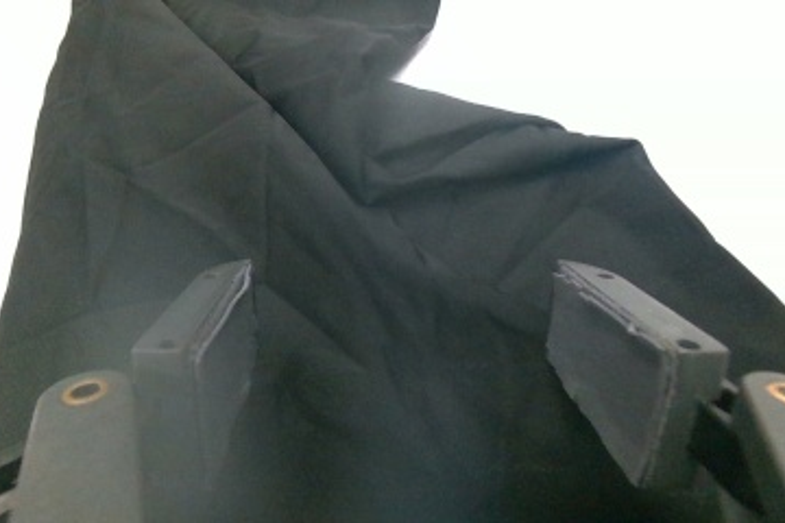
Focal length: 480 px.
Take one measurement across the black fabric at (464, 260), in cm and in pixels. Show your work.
Physical size ~ 20.7 cm
Endpoints: (16, 260), (733, 260)
Apparent size = 733 - 16 = 717 px
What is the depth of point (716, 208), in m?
0.145
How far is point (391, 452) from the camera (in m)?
0.101
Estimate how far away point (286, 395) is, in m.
0.116
